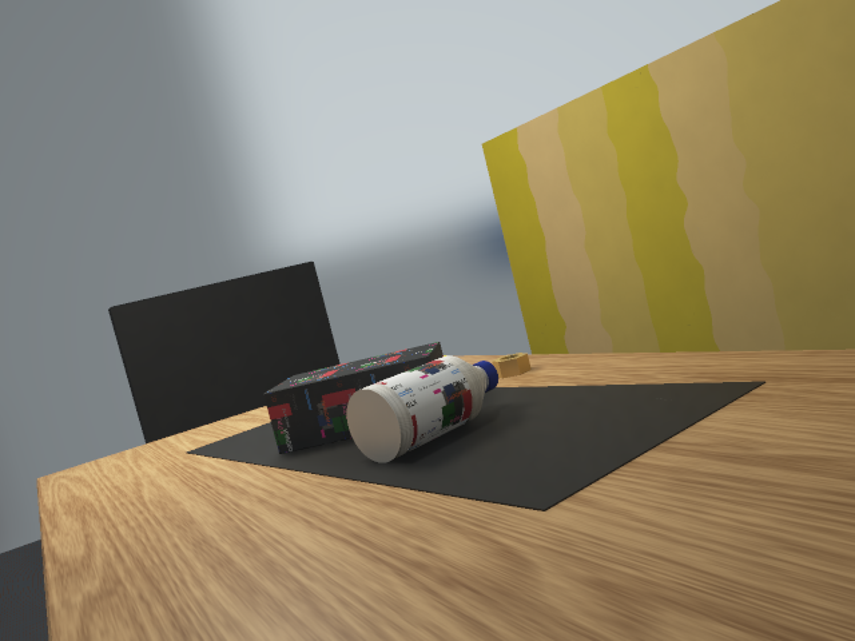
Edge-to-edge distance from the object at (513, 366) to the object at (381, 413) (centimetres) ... 14.6
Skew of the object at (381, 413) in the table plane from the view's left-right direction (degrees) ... 47
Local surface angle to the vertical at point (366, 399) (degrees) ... 0
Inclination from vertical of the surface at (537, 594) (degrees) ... 90
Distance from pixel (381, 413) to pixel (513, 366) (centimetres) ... 30.4
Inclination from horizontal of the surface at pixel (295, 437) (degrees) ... 90
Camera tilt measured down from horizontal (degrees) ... 4
